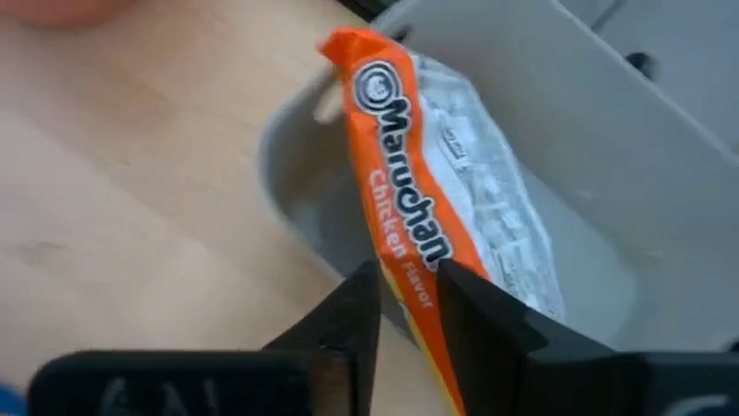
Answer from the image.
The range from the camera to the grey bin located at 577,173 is 18.4 cm.
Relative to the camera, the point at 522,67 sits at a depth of 16.4 cm.
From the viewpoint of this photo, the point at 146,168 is 17.3 cm away.
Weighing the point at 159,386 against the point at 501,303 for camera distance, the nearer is the point at 159,386.
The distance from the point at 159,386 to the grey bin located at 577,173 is 19.6 cm.
